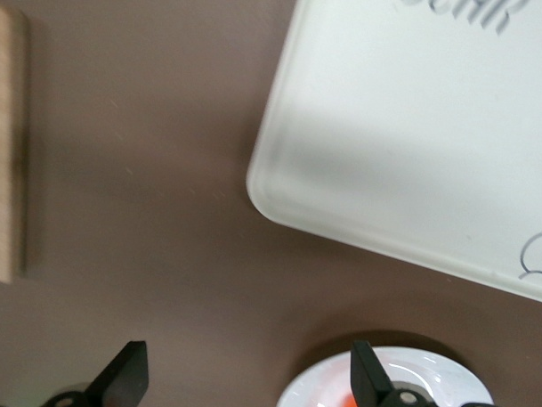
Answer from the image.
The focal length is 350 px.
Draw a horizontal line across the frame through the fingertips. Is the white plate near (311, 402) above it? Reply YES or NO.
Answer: NO.
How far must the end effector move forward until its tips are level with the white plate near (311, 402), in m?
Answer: 0.201 meters.
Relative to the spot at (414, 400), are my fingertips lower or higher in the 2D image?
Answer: Higher.
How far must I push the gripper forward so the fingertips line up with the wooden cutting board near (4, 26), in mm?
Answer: Approximately 94 millimeters.
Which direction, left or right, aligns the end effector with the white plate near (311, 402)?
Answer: Right.
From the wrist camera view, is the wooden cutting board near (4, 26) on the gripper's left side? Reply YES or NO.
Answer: YES
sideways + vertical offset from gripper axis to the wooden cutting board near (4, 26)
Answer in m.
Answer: Left: 0.177 meters and up: 0.189 meters.
